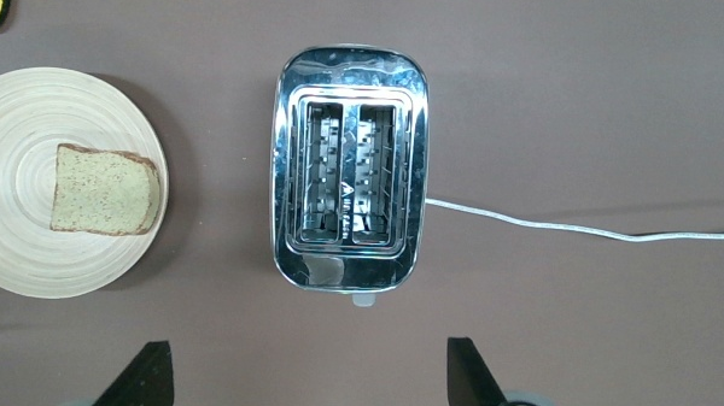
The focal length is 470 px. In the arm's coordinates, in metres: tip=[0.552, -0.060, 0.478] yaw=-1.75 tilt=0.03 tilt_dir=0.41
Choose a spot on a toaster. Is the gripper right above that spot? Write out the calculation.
Toaster: at (350, 182)
Spot straight below the gripper: (332, 207)
Gap right in the image ≈ 0.018 m
Gap up in the image ≈ 0.028 m
Image right, in the arm's axes = (cos(yaw), sin(yaw)) = (cos(-1.75), sin(-1.75)) = (-0.178, -0.984)
Image up, in the arm's axes = (-sin(yaw), cos(yaw)) = (0.984, -0.178)
Move = gap right * image right + gap up * image up = 0.018 * (-0.178, -0.984) + 0.028 * (0.984, -0.178) = (0.024, -0.023) m
Goal = tip + move = (0.552, -0.060) + (0.024, -0.023) = (0.576, -0.083) m
Distance to move = sqrt(0.024^2 + (-0.023)^2) = 0.033 m
Lined up (within 0.02 m)? 0.033 >= 0.02, so no
